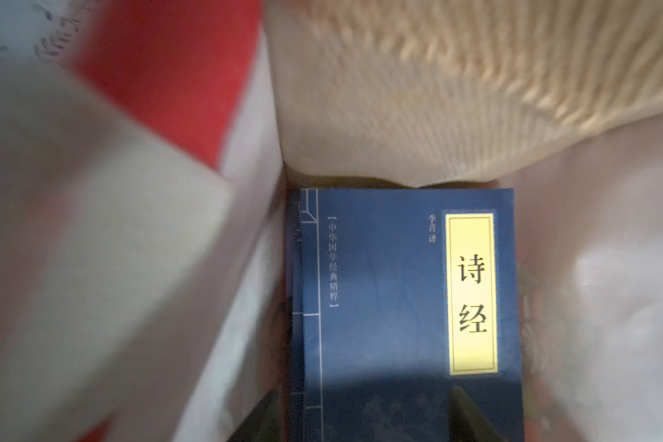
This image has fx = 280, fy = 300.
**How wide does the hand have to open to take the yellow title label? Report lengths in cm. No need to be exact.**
About 3 centimeters

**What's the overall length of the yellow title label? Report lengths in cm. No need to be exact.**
About 8 centimeters

